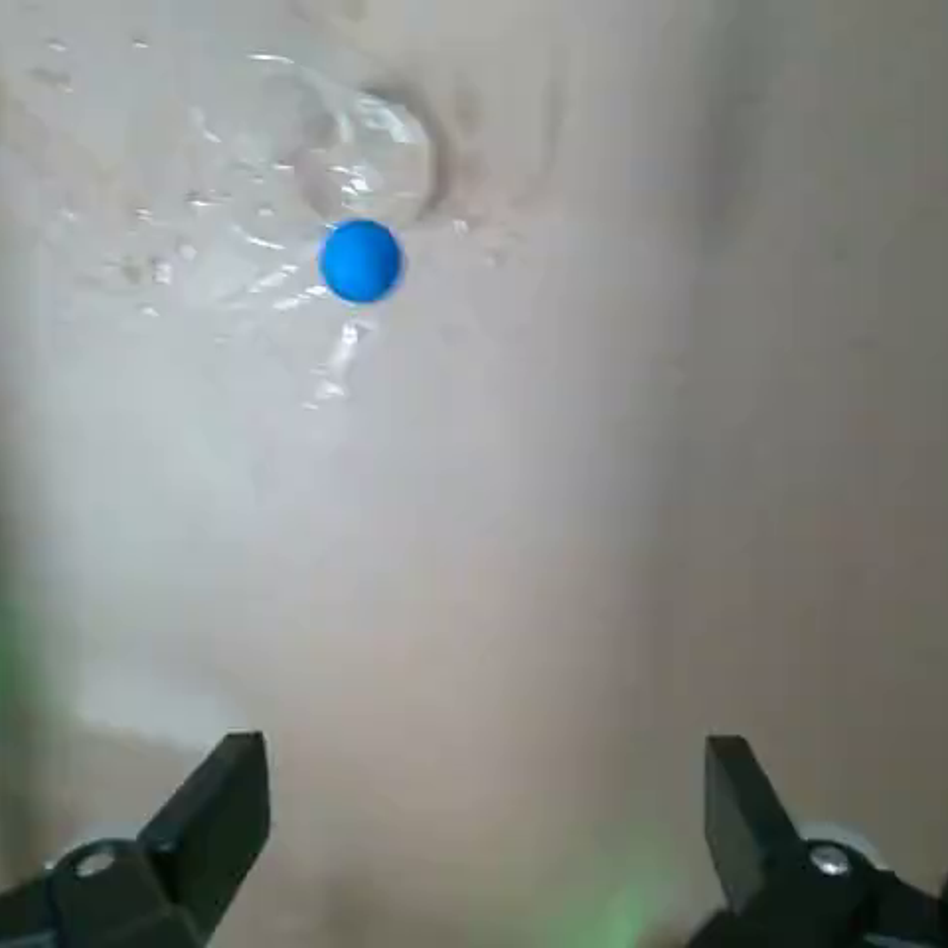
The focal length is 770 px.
How should I move, left or right, to get my gripper in line with the blue bulb at (364,263)? Format: JSON
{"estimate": "left"}
